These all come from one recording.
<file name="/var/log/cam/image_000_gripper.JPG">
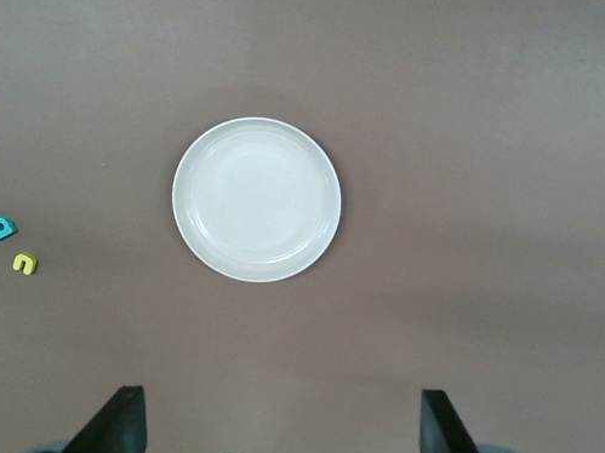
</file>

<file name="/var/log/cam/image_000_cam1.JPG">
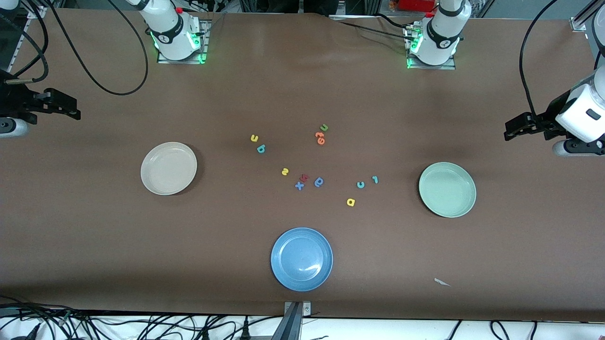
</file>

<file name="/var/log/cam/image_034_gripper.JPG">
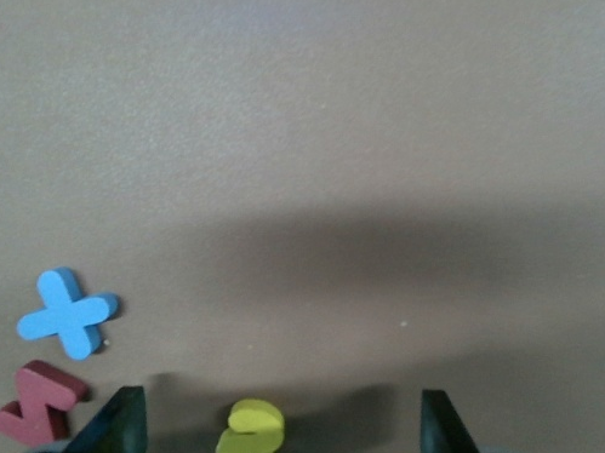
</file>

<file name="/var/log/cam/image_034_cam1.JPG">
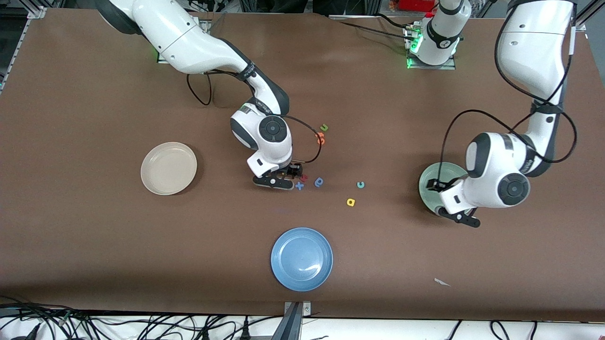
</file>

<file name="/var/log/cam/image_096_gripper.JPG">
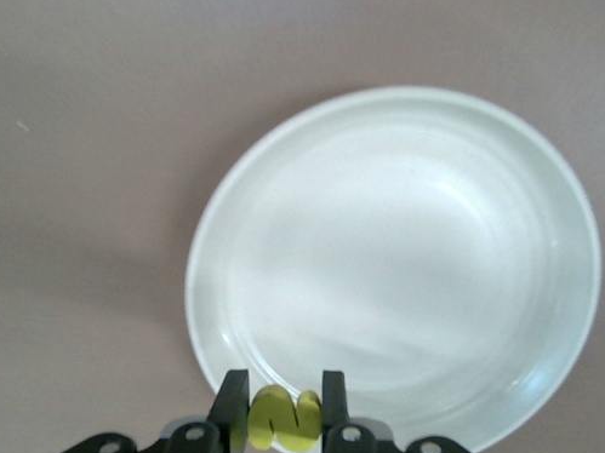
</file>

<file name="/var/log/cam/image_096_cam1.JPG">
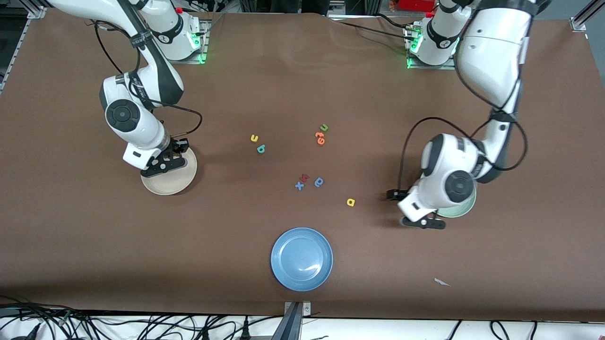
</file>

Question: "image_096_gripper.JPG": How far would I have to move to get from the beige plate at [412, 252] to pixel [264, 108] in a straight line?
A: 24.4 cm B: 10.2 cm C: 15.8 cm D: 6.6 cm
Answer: B: 10.2 cm

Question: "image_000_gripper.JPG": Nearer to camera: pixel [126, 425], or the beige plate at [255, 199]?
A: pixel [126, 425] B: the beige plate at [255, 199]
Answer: A: pixel [126, 425]

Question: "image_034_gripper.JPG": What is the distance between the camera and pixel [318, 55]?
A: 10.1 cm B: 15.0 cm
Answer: B: 15.0 cm

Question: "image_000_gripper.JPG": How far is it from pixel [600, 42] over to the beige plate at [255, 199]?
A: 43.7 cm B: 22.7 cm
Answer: A: 43.7 cm

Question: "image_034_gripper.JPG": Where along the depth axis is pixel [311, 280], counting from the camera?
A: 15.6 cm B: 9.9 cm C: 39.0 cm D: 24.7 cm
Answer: A: 15.6 cm

